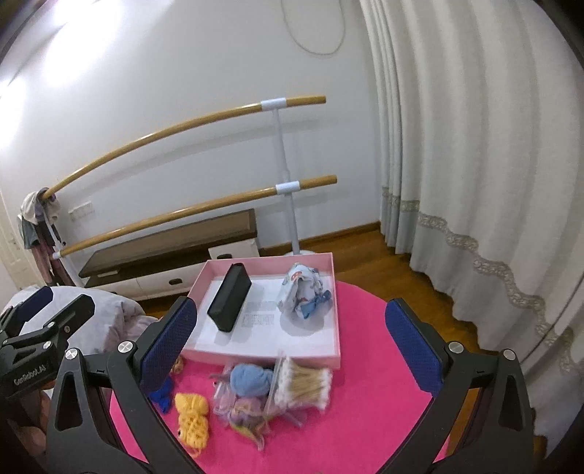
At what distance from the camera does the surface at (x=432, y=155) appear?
The depth is 1.0m.
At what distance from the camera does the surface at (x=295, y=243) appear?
The depth is 1.5m.
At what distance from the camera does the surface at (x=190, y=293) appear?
The depth is 0.4m.
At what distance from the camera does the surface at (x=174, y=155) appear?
The depth is 1.3m.
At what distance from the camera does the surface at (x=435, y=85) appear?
The depth is 0.8m.
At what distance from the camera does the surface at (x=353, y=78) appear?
The depth is 1.3m.
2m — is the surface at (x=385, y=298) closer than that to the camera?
Yes
